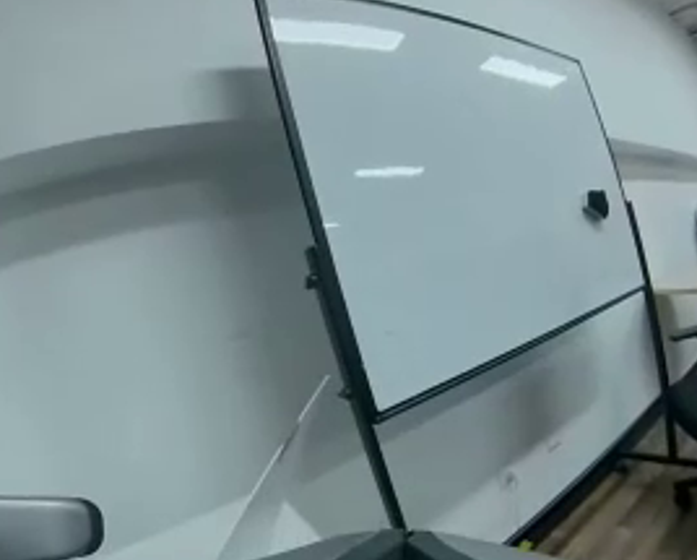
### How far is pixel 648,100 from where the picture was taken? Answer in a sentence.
It's 186.3 cm away.

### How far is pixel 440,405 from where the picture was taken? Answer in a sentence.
It's 106.7 cm away.

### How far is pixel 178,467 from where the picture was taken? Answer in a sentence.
It's 78.0 cm away.

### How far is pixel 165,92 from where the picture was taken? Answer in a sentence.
It's 76.8 cm away.

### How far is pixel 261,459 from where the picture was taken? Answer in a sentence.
It's 85.1 cm away.

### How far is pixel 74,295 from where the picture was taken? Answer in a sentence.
It's 76.9 cm away.

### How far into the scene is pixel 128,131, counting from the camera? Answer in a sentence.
It's roughly 72.7 cm from the lens.

